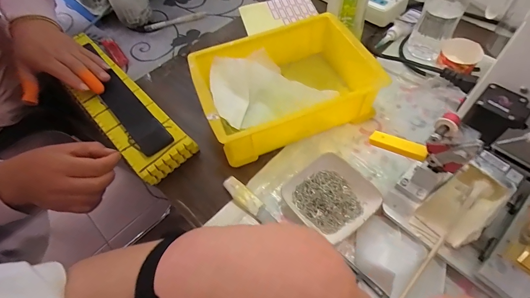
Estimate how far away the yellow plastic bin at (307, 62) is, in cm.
44.6
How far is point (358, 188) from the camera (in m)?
0.37
